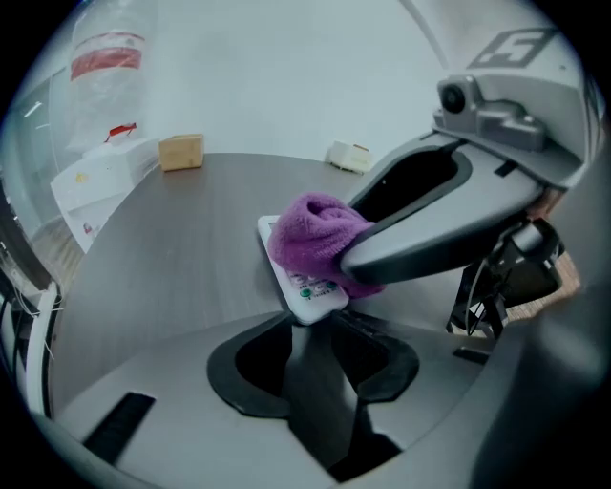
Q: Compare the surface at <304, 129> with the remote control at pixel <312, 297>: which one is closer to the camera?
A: The remote control at pixel <312, 297>.
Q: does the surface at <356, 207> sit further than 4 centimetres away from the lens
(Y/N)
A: Y.
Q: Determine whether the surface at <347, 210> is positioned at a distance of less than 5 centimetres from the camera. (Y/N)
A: N.
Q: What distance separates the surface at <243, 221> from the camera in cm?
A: 19 centimetres.
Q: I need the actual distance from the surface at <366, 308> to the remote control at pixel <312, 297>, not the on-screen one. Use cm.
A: 7 centimetres.
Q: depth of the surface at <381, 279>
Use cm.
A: 6 centimetres.
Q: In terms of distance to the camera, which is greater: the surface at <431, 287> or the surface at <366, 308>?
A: The surface at <431, 287>.
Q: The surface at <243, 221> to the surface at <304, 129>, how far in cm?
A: 66 centimetres.
